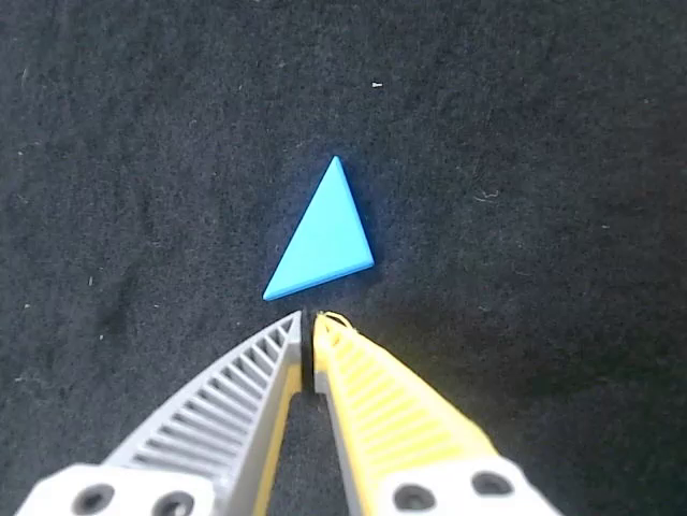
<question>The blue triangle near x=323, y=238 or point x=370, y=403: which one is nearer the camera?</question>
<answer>point x=370, y=403</answer>
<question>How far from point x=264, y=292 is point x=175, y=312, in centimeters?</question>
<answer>around 3 centimeters</answer>
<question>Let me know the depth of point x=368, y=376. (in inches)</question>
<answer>around 4 inches</answer>
